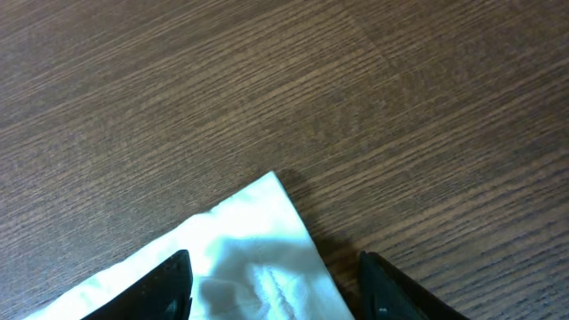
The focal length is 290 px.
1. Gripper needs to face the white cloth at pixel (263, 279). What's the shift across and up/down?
Left by 0.006 m, down by 0.011 m.
